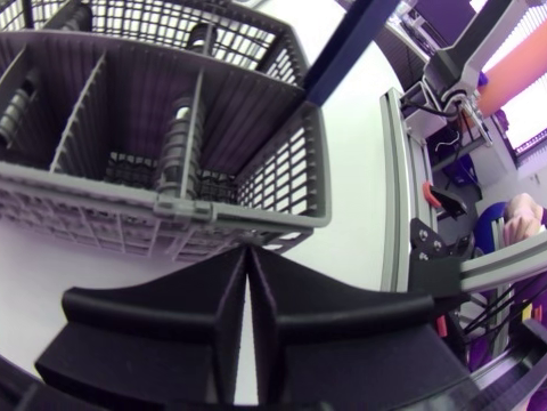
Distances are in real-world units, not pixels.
- measured distance pixel column 438, row 297 to pixel column 178, row 61: 29.0 cm
- lens-to-pixel column 178, row 61 distance: 10.7 cm
- pixel column 209, row 73 camera depth: 11.6 cm
- distance between pixel column 394, row 258 and pixel column 212, row 182: 22.1 cm
- measured depth of pixel column 205, row 193: 19.9 cm
